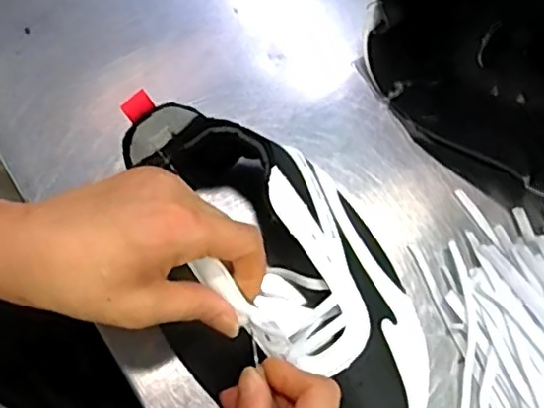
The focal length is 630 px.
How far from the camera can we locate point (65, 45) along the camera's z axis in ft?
1.44

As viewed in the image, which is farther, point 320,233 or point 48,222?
point 320,233

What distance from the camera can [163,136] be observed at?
346 mm

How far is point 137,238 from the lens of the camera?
28.0cm

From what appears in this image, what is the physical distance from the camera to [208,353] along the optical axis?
0.38m

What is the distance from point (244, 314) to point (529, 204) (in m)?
0.20

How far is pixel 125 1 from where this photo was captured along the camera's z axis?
0.45 metres

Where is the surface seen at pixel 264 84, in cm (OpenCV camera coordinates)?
(-0.5, -8.2, 43.3)

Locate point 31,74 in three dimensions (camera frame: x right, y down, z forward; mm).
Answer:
(-167, -90, 431)

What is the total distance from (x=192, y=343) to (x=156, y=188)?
124 mm

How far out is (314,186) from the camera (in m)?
0.36

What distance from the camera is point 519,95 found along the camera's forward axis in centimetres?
40.8

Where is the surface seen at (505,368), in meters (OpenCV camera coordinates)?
(0.132, 0.093, 0.370)

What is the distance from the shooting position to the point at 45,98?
42.6 cm

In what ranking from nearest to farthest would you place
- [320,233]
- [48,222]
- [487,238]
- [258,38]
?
[48,222] < [320,233] < [487,238] < [258,38]

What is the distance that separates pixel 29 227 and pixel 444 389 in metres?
0.25

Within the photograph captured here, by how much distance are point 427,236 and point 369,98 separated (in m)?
0.10

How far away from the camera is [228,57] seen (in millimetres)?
437

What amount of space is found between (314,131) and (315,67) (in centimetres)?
5.0

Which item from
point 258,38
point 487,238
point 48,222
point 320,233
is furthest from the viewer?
point 258,38

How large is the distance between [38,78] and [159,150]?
137 mm

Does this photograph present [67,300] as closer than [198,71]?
Yes

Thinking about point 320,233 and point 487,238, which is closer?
point 320,233
